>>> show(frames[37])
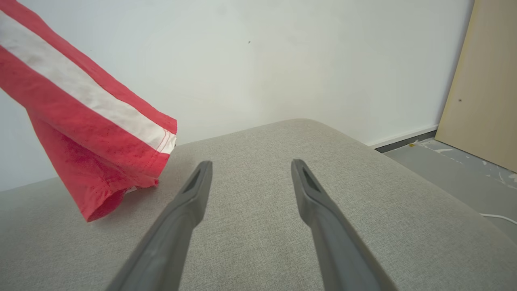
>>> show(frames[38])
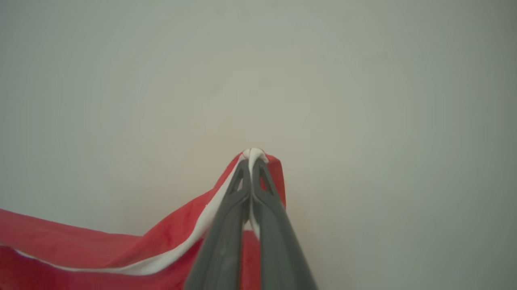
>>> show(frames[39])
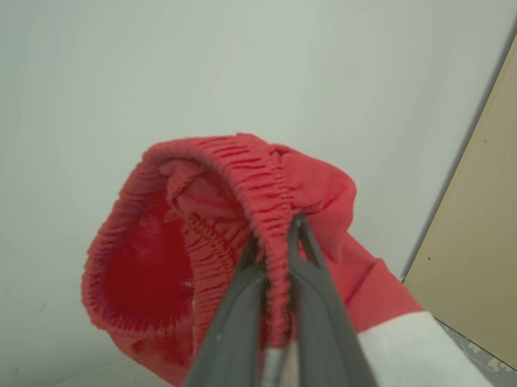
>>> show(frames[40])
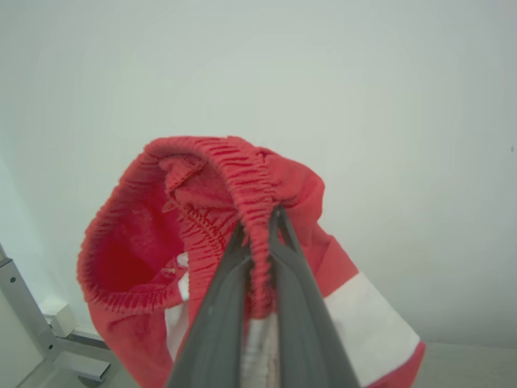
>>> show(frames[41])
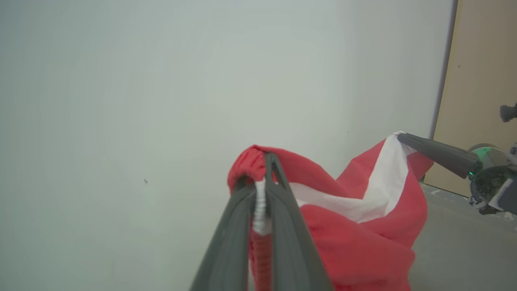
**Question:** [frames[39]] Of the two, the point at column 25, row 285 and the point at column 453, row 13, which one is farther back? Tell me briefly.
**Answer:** Looks like the point at column 453, row 13.

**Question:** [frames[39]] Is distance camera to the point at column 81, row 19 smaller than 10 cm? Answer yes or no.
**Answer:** no

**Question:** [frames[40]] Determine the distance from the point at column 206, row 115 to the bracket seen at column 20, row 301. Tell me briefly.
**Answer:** Close to 63.7 cm.

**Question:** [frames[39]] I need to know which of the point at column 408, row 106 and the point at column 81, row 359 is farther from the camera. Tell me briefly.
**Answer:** the point at column 408, row 106

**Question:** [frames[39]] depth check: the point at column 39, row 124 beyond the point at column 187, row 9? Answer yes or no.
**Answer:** no

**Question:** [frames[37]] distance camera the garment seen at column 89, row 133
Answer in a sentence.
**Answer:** The camera is 19.5 cm from the garment seen at column 89, row 133.

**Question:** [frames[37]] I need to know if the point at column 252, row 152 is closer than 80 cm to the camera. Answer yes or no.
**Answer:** yes

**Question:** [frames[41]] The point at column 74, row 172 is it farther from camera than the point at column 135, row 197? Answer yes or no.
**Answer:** no

